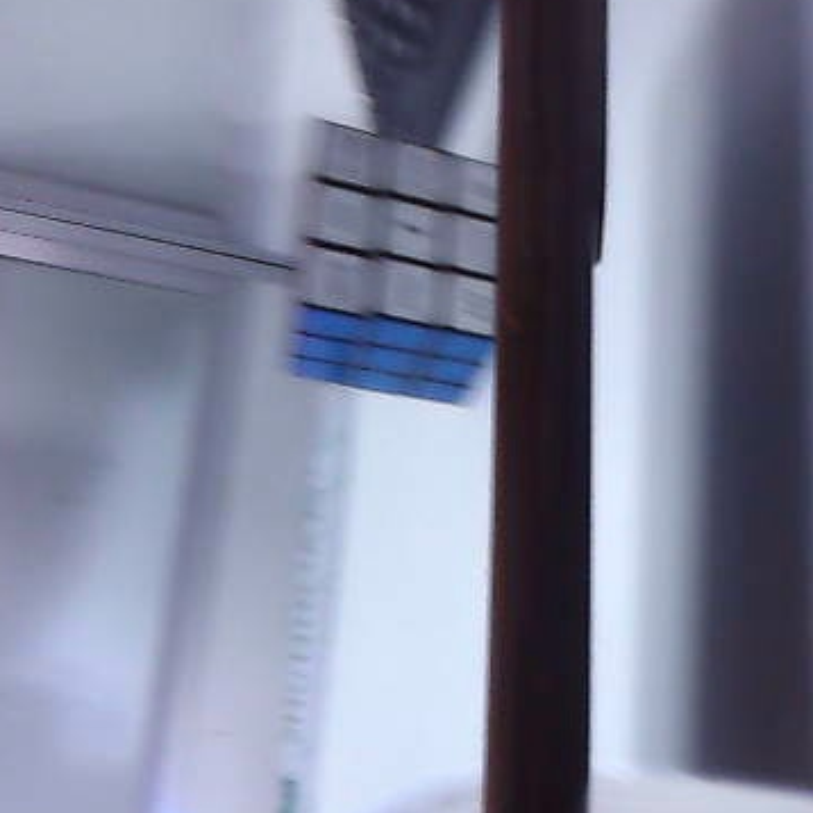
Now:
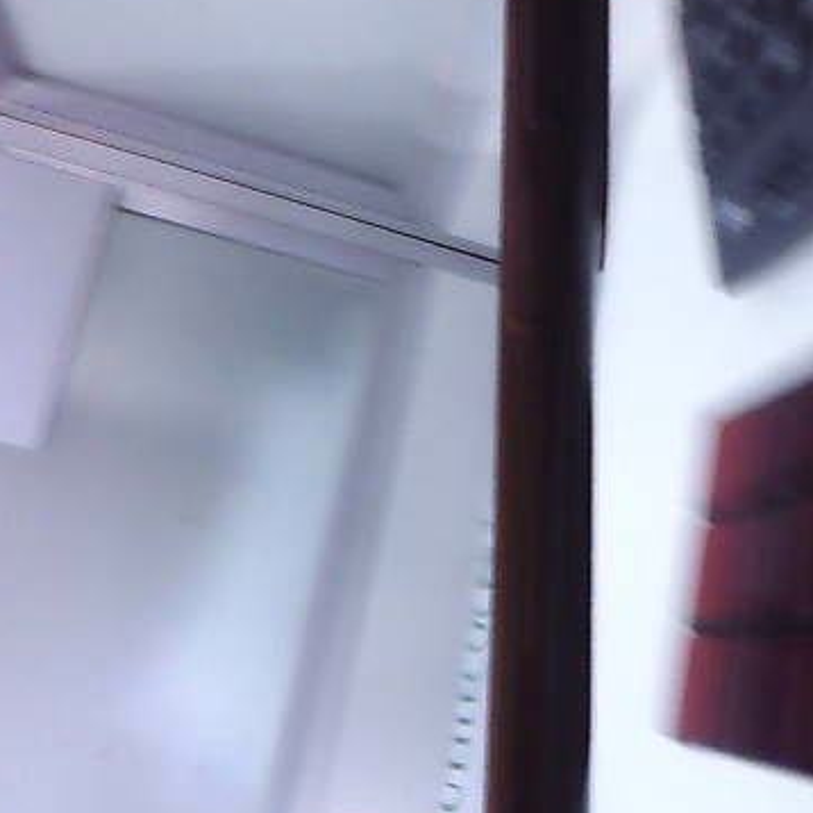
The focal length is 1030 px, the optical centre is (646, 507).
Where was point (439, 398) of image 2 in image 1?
[269, 386]
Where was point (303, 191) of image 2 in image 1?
[134, 226]
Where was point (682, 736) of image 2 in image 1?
[287, 369]
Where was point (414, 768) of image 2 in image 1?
[274, 689]
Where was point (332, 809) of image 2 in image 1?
[206, 727]
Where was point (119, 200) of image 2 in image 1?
out of view
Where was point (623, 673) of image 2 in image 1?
[377, 502]
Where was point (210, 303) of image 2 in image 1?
[63, 325]
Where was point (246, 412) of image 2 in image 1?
[102, 411]
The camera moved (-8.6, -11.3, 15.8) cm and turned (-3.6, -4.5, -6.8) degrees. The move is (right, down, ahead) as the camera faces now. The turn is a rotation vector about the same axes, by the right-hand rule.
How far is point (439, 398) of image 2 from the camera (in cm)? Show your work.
Same point in image 1: (269, 386)
Lens distortion: small
Corrected for the turn = (269, 386) rotated by (3.6, 4.5, 6.8) degrees = (375, 285)
Disparity in y = 285 - 398 = -113 px
Pixels from centre = 285 - 507 = -222 px
Depth = (focal length * move down - pixels from centre * move ahead) / disparity = (1030 * (-11.3) - (-222) * 15.8) / (-113) = (-11639 - (-3507.6)) / (-113) = -8131.4 / (-113) = 72.0 cm
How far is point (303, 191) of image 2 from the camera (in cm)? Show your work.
Same point in image 1: (134, 226)
Lens distortion: small
Corrected for the turn = (134, 226) rotated by (3.6, 4.5, 6.8) degrees = (261, 112)
Disparity in y = 112 - 191 = -79 px
Pixels from centre = 112 - 507 = -395 px
Depth = (focal length * move down - pixels from centre * move ahead) / disparity = (1030 * (-11.3) - (-395) * 15.8) / (-79) = (-11639 - (-6241)) / (-79) = -5398 / (-79) = 68.3 cm
